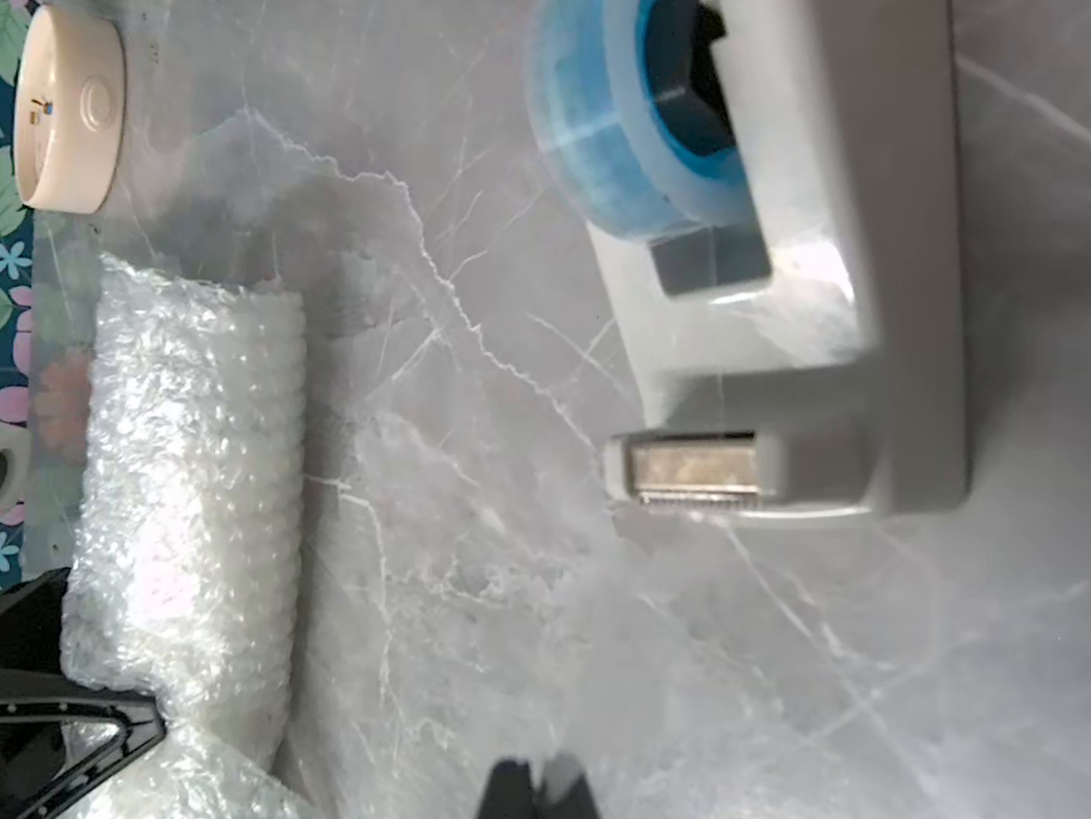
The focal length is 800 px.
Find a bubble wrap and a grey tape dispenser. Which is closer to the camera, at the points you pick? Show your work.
Bubble wrap: at (177, 415), depth ≈ 25.9 cm
Grey tape dispenser: at (760, 165), depth ≈ 12.4 cm
Comparison: 12.4 < 25.9
Closer: grey tape dispenser
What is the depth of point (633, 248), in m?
0.148
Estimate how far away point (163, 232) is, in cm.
45.8
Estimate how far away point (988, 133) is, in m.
0.138
